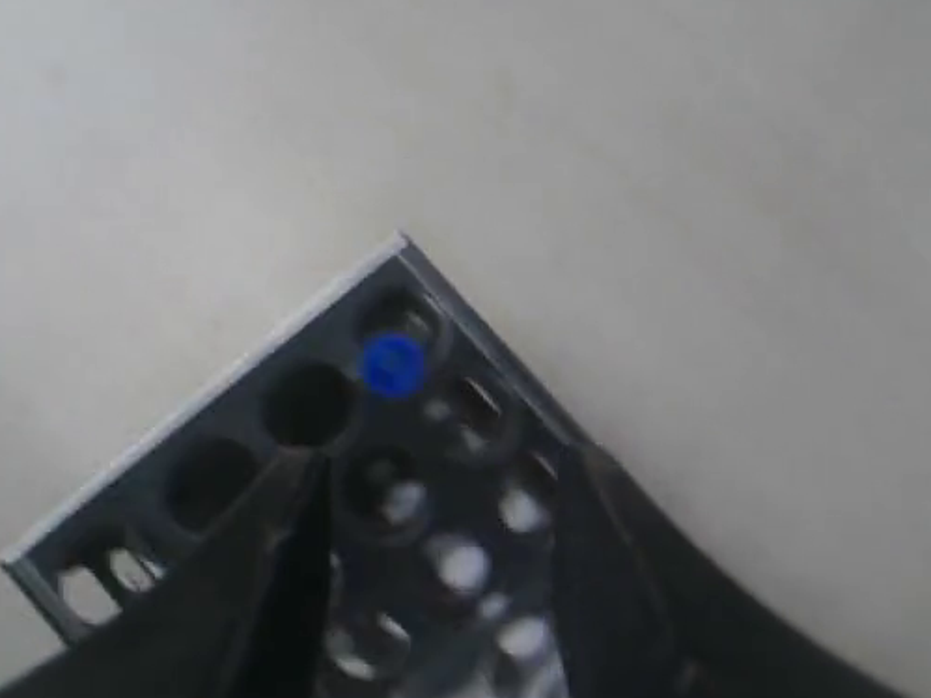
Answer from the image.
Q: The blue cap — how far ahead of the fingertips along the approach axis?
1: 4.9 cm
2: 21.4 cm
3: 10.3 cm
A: 1
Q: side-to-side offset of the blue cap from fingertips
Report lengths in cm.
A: left 0.9 cm
